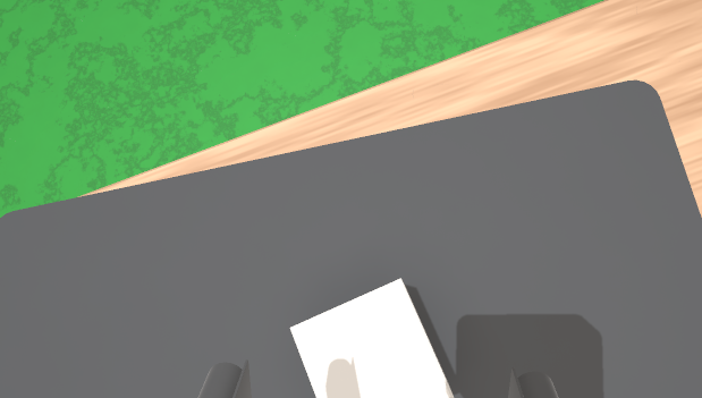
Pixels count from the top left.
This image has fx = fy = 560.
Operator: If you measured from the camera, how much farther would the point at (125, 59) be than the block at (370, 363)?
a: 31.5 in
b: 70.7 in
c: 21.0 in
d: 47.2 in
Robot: d
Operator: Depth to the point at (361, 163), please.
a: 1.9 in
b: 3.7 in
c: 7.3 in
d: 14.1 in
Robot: d
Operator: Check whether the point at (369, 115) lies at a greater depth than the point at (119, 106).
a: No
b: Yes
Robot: a
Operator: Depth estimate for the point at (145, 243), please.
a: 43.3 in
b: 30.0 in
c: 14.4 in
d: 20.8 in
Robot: c
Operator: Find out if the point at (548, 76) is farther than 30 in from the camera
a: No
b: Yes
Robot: a
